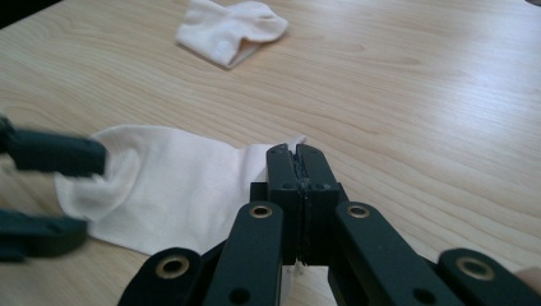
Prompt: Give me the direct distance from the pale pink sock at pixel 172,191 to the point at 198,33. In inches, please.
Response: My estimate is 6.9 inches.

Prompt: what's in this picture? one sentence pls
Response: A black gripper is over a pale sock on a wood-grain table, with another pale sock folded up further back.

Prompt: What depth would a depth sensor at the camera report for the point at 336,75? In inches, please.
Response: I'd say 9.3 inches.

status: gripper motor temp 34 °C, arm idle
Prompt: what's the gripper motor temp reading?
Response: The gripper motor temp is 34 °C.

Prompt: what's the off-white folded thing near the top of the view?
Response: a folded sock

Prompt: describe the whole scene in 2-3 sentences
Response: Two off-white socks are on a light wood-grain table, one lying flat up close and the other folded or bunched up near the top. A black gripper with its jaws together is over the right end of the flat one. Blurry black jaws, likely from a second gripper, reach in from the left.

